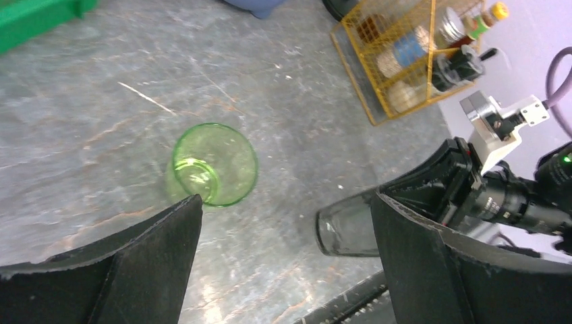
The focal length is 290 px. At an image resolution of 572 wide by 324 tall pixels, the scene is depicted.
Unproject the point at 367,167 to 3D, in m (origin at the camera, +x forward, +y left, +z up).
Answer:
(0.537, -0.143, -0.010)

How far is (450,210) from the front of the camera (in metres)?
0.318

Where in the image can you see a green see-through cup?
(214, 164)

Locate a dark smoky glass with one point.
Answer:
[344, 229]

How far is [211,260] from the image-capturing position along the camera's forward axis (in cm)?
33.3

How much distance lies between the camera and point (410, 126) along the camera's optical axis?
66.7cm

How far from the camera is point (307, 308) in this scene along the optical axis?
15.06 inches

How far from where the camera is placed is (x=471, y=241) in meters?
0.087

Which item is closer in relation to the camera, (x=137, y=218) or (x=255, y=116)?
(x=137, y=218)

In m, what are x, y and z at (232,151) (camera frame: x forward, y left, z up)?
(0.308, 0.062, 0.011)

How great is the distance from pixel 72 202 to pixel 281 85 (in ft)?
1.066

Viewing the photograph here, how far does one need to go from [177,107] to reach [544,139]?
2.572ft

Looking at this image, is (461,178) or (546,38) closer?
(461,178)

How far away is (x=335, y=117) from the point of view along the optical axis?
528 mm

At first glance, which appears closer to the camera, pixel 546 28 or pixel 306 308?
pixel 306 308

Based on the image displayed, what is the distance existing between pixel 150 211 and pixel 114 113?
0.118 m

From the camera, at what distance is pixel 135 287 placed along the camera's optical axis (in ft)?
0.271

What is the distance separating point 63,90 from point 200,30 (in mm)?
197

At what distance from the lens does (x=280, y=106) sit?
0.462 m
